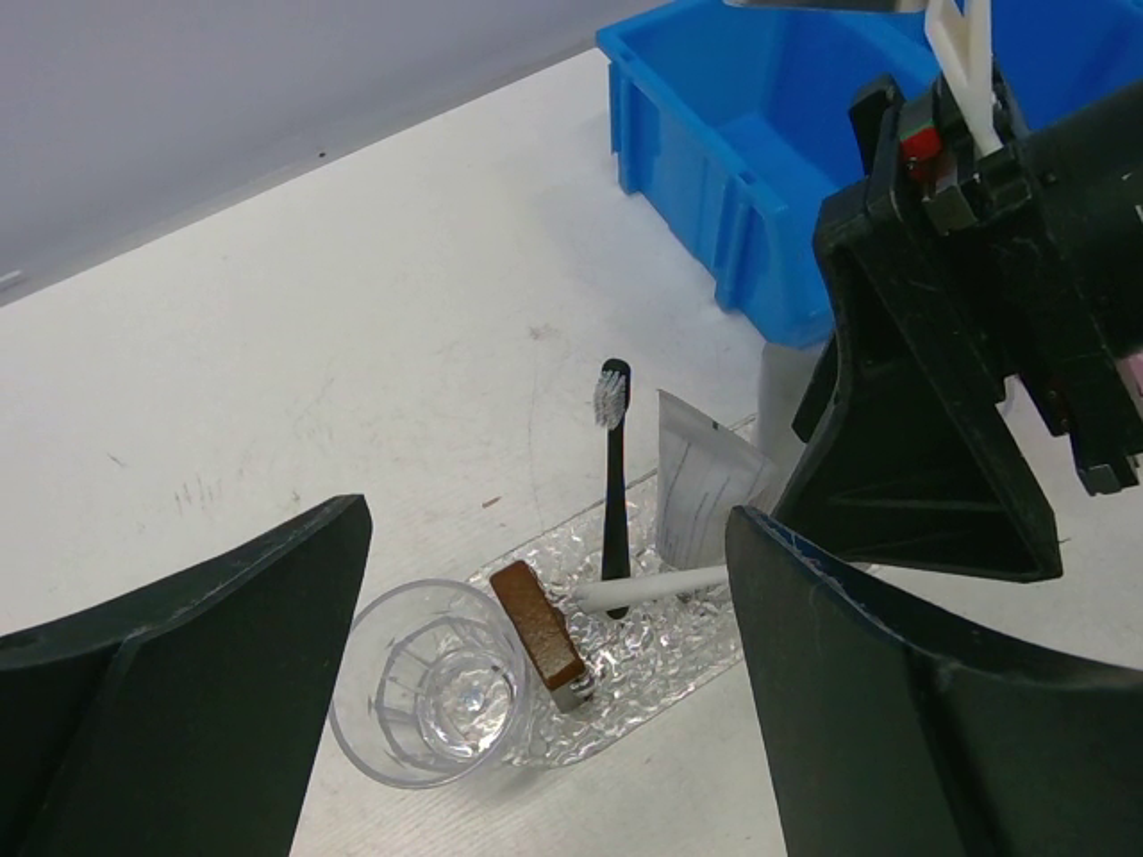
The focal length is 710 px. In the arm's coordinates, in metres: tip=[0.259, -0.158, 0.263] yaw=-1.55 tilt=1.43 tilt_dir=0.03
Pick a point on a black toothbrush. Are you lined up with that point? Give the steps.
Black toothbrush: pixel (613, 391)
Spot straight below the gripper: (592, 717)
Offset right in the image ≈ 0.015 m
Offset up in the image ≈ 0.071 m
Image right, in the arm's axes = (cos(yaw), sin(yaw)) = (cos(-1.55), sin(-1.55)) = (0.021, -1.000)
Image up, in the arm's axes = (-sin(yaw), cos(yaw)) = (1.000, 0.021)
Move = offset right × image right + offset up × image up = 0.015 × (0.021, -1.000) + 0.071 × (1.000, 0.021) = (0.071, -0.014) m
Target = tip + move = (0.259, -0.158) + (0.071, -0.014) = (0.330, -0.172) m
Length of the move = √(0.071² + (-0.014)²) = 0.072 m
Lined up (within 0.02 m)? 0.072 ≥ 0.02, so no
